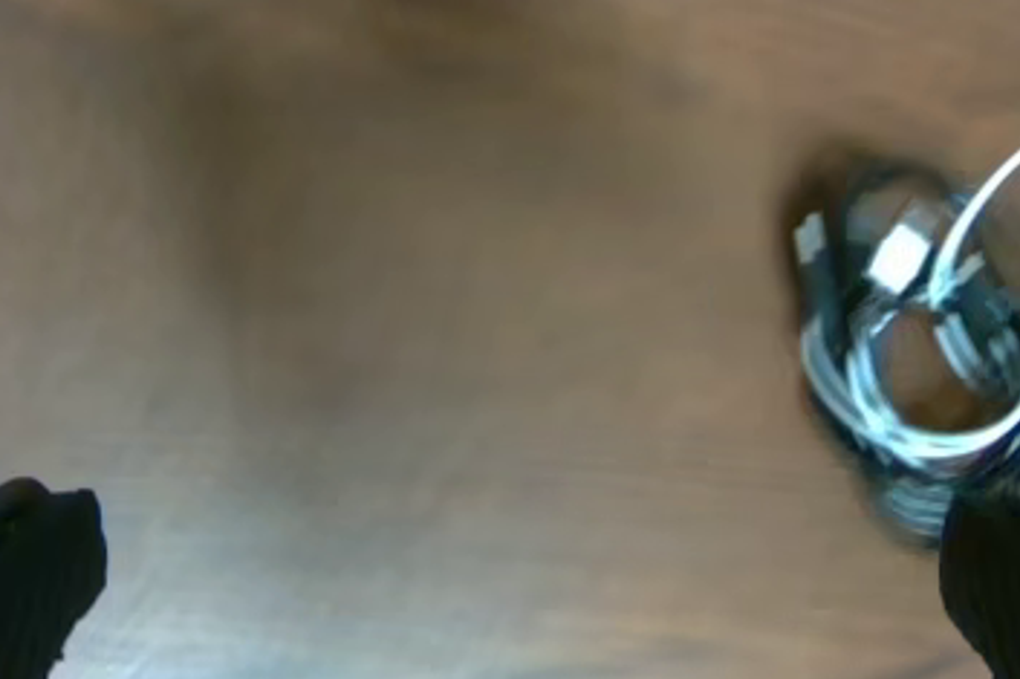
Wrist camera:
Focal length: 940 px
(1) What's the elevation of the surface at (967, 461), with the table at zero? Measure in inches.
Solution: 0.6in.
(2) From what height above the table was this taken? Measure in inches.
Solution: 11.4in.
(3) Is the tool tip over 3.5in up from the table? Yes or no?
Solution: Yes.
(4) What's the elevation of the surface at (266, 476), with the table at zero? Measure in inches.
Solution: 0.0in.
